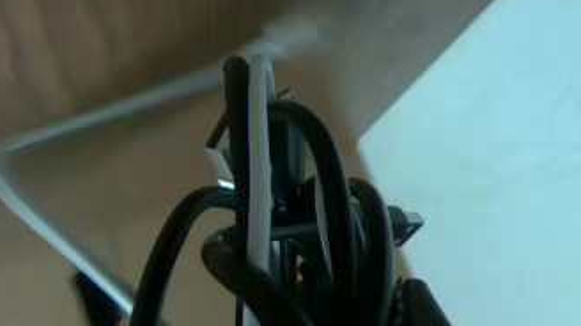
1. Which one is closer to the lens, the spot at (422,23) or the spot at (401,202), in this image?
Should be the spot at (422,23).
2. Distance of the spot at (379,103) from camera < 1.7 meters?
Yes.
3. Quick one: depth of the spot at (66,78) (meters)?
The camera is 0.332 meters from the spot at (66,78).
